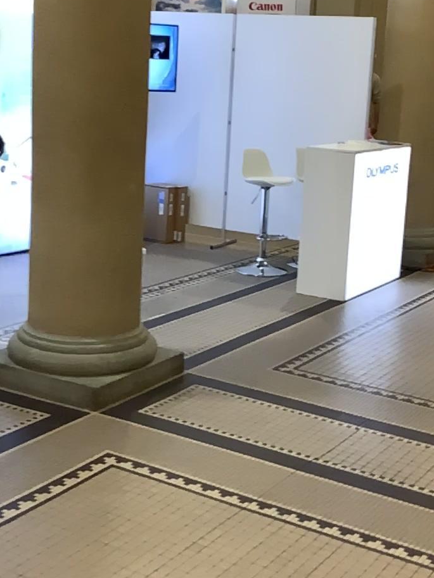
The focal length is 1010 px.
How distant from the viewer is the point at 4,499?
3.61 m

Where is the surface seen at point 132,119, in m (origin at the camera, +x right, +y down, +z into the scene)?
(-0.38, -0.77, 4.54)

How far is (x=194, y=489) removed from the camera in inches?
148

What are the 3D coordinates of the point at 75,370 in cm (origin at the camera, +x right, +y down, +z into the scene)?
(-63, 37, 460)

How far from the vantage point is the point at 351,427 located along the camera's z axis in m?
4.44

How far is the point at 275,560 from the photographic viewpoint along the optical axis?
129 inches

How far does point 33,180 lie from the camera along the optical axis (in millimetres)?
4528

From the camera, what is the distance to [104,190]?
4.55 meters

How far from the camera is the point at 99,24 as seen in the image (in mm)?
4375

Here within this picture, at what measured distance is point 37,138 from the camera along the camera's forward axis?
176 inches

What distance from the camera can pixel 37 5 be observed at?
4.32 metres

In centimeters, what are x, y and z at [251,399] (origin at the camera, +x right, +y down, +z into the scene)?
(16, 51, 473)
